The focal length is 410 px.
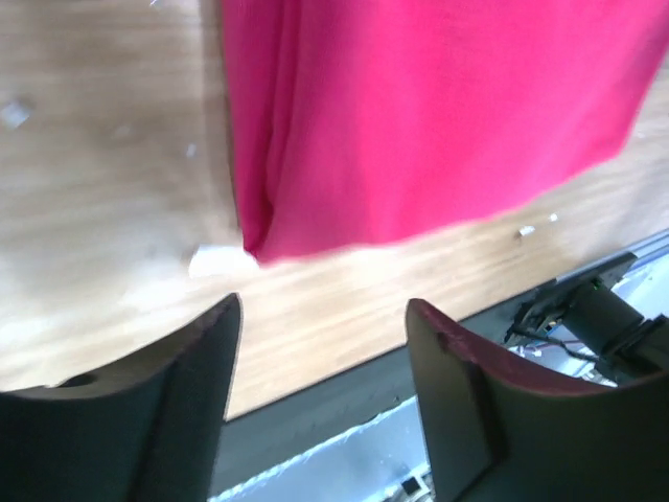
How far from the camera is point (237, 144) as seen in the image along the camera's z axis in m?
0.13

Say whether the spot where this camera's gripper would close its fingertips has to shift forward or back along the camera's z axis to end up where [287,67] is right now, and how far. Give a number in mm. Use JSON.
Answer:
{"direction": "back", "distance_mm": 35}

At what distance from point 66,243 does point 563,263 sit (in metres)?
0.41

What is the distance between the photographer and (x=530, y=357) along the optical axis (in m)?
0.53

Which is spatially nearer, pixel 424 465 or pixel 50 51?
pixel 50 51

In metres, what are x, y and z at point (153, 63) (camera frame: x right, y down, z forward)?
(-0.049, -0.051, 0.110)

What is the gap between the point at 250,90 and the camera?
0.397 feet

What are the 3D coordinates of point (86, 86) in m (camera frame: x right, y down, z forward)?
(-0.065, -0.043, 0.106)

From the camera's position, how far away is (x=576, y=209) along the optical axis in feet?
1.07

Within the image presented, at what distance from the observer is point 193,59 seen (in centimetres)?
11.5

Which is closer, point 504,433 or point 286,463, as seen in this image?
point 504,433

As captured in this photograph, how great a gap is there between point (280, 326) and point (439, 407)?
131mm

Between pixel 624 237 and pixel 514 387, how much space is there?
0.48m

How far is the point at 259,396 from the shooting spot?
0.868 ft

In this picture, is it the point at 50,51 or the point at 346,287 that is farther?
the point at 346,287

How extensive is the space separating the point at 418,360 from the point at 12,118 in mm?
130

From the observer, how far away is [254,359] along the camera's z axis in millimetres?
232

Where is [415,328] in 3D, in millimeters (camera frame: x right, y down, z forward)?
(26, 24, 133)

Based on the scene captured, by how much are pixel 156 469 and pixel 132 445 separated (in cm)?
1.3

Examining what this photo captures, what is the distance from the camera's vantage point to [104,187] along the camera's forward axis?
126mm

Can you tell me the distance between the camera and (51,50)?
9.7 centimetres

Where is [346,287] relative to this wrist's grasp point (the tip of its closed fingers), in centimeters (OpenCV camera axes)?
(0.9, 0.1, 8.2)

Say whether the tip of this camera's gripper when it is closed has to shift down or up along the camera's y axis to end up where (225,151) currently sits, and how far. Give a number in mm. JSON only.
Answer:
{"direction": "up", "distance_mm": 53}

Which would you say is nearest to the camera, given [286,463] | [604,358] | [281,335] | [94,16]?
[94,16]

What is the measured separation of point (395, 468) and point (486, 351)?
1.915 ft

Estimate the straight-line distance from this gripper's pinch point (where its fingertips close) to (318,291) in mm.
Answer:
71

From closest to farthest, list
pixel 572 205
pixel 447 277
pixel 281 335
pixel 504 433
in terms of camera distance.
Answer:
1. pixel 504 433
2. pixel 281 335
3. pixel 447 277
4. pixel 572 205
